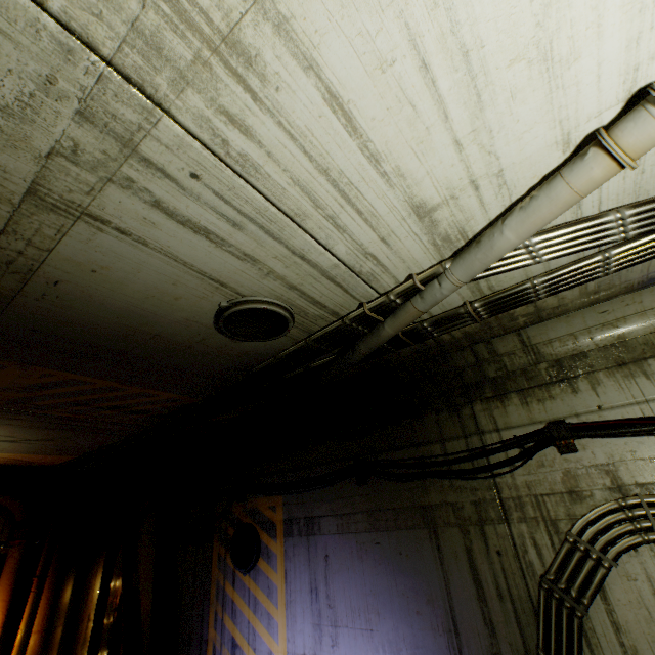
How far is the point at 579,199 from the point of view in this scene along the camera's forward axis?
2152 millimetres

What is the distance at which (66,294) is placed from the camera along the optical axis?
2920 millimetres

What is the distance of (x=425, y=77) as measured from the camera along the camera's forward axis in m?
1.69

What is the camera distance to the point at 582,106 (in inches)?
74.9

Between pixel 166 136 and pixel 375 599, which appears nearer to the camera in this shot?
pixel 166 136

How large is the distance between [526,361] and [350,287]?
3.09 m

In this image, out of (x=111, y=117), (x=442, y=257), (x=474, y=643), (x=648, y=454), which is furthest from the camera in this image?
(x=474, y=643)

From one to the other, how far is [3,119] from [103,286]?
1.42 meters

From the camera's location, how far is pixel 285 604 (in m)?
5.62

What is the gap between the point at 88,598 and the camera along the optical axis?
9242 mm

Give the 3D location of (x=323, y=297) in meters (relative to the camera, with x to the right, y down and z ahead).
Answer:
(-0.04, -0.31, 3.35)

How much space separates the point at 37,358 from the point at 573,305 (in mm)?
6511

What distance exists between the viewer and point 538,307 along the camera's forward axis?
157 inches

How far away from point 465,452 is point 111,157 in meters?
5.15

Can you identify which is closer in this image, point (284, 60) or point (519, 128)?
point (284, 60)

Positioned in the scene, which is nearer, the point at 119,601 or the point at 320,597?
the point at 320,597

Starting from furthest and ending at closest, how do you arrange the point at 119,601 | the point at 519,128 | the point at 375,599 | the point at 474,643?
the point at 119,601 → the point at 375,599 → the point at 474,643 → the point at 519,128

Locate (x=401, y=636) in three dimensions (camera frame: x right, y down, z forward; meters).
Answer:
(1.01, 4.20, 4.45)

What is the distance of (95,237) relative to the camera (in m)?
2.40

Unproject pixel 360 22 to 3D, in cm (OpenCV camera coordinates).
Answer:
(15, -137, 147)

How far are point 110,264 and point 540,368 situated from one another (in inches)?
204

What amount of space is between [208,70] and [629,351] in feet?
17.0

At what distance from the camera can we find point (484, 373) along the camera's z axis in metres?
4.94
